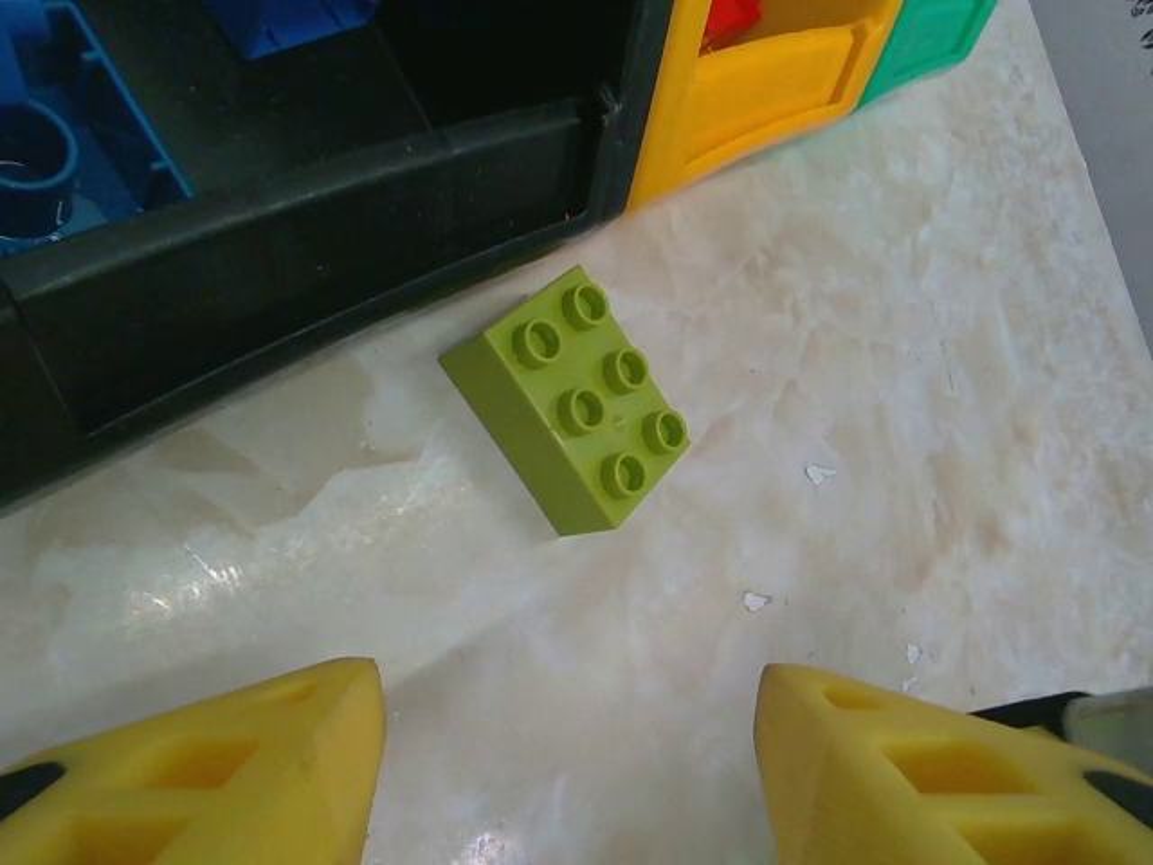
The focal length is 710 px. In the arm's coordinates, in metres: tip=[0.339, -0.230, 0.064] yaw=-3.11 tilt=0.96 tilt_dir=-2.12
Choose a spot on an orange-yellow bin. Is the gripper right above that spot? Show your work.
Orange-yellow bin: at (798, 71)
Spot straight below the gripper: (404, 684)
Error right in the image ≈ 0.073 m
Error up in the image ≈ 0.149 m
Image right, in the arm's axes = (cos(yaw), sin(yaw)) = (cos(-3.11), sin(-3.11)) = (-1.000, -0.032)
Image up, in the arm's axes = (-sin(yaw), cos(yaw)) = (0.032, -1.000)
Move = error right × image right + error up × image up = 0.073 × (-1.000, -0.032) + 0.149 × (0.032, -1.000) = (-0.068, -0.151) m
Goal = tip + move = (0.339, -0.230) + (-0.068, -0.151) = (0.271, -0.381) m
Length of the move = √((-0.068)² + (-0.151)²) = 0.166 m
Lined up (within 0.02 m)? 0.166 ≥ 0.02, so no
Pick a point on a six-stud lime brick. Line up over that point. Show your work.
Six-stud lime brick: at (553, 379)
Spot straight below the gripper: (404, 684)
Error right in the image ≈ 0.018 m
Error up in the image ≈ 0.058 m
Image right, in the arm's axes = (cos(yaw), sin(yaw)) = (cos(-3.11), sin(-3.11)) = (-1.000, -0.032)
Image up, in the arm's axes = (-sin(yaw), cos(yaw)) = (0.032, -1.000)
Move = error right × image right + error up × image up = 0.018 × (-1.000, -0.032) + 0.058 × (0.032, -1.000) = (-0.016, -0.059) m
Goal = tip + move = (0.339, -0.230) + (-0.016, -0.059) = (0.323, -0.289) m
Length of the move = √((-0.016)² + (-0.059)²) = 0.061 m
Lined up already (within 0.02 m)? 0.061 ≥ 0.02, so no
